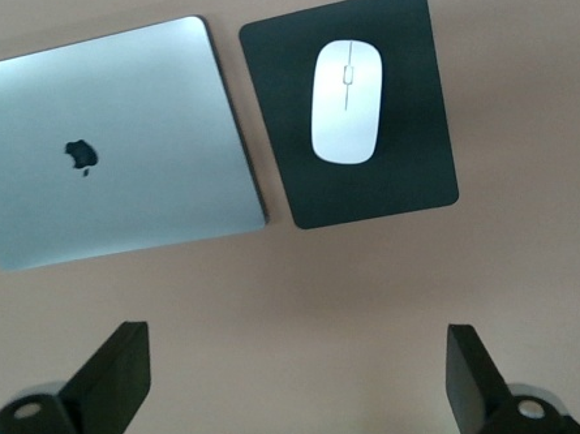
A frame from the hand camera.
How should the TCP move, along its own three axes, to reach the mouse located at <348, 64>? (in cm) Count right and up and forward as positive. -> (2.4, 10.7, 27.3)
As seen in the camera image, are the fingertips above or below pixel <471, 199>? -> below
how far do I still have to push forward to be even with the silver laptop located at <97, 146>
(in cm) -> 31.5
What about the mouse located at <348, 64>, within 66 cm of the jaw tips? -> yes
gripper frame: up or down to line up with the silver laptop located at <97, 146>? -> up
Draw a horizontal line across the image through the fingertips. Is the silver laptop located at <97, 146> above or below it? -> above
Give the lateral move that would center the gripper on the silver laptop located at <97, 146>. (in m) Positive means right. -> -0.212
